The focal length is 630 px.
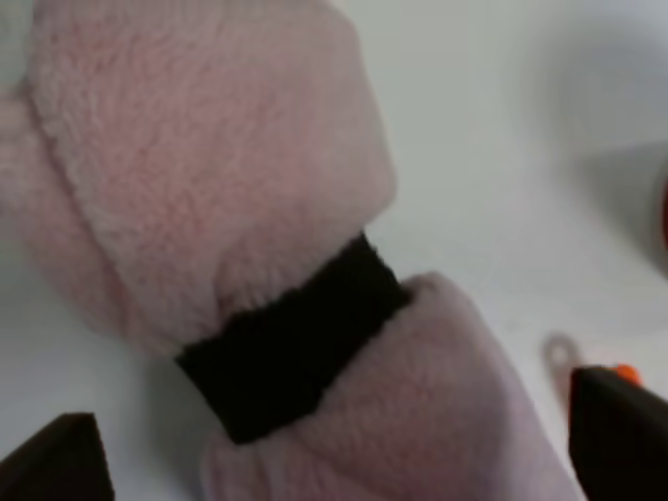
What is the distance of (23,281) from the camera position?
5.77 inches

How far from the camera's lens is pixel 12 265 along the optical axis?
0.146m
